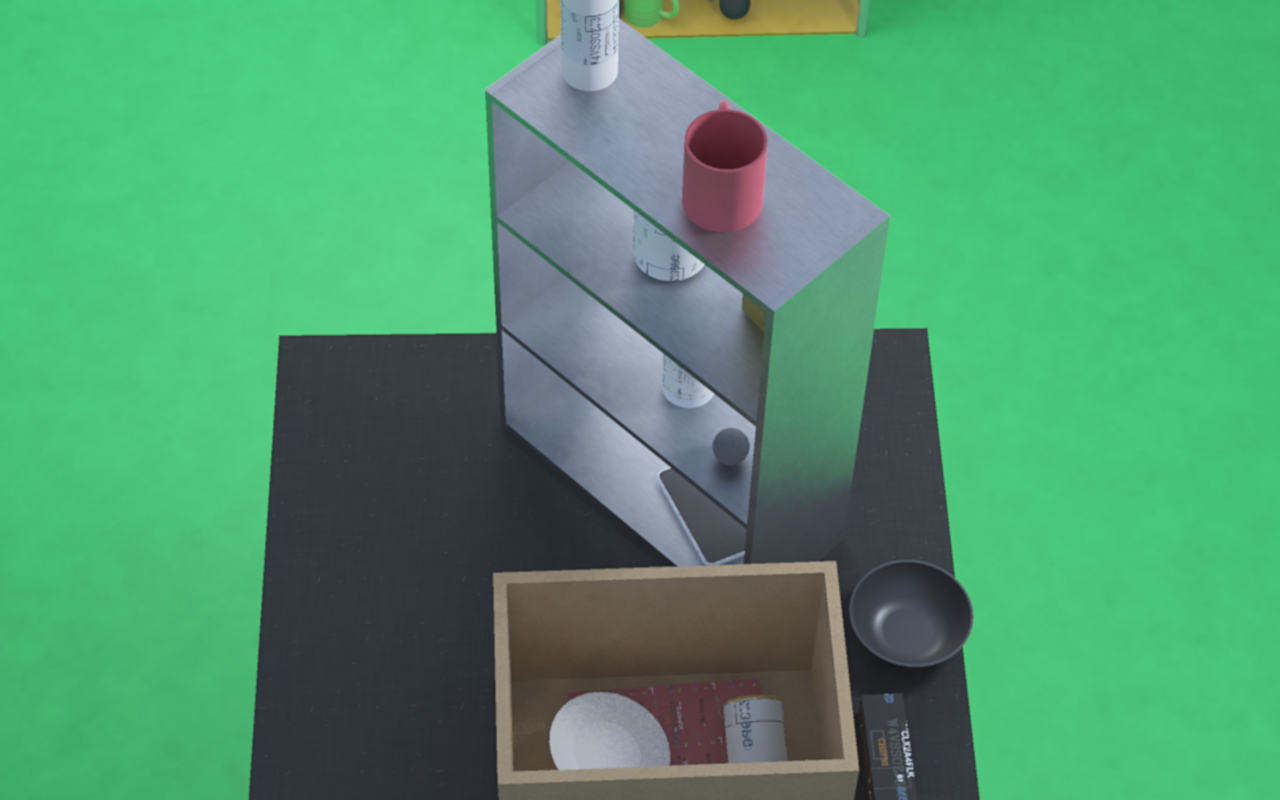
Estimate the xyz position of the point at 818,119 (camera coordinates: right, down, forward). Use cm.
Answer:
(30.9, -48.6, 461.5)

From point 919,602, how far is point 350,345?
2.618 feet

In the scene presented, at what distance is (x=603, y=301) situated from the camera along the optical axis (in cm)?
292.2

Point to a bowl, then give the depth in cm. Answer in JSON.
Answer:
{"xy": [911, 613], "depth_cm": 317.2}

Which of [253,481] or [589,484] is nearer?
[589,484]

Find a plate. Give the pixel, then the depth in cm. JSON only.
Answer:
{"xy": [607, 734], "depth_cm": 302.8}

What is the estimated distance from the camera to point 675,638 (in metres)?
3.051

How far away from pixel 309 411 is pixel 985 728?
1192mm

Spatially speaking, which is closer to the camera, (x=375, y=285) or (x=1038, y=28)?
(x=375, y=285)

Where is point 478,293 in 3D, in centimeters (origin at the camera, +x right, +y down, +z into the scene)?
(-26.6, -17.5, 438.2)

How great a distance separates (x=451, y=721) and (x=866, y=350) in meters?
0.653

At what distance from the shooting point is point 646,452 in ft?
10.805

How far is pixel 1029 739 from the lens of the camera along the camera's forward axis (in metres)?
3.916

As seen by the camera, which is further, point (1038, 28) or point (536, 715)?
point (1038, 28)

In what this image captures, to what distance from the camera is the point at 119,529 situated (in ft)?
13.463

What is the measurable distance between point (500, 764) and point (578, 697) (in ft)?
0.795

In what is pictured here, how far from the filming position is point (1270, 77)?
15.385 ft

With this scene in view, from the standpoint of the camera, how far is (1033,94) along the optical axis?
4657 millimetres

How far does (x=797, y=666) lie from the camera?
3.118 m
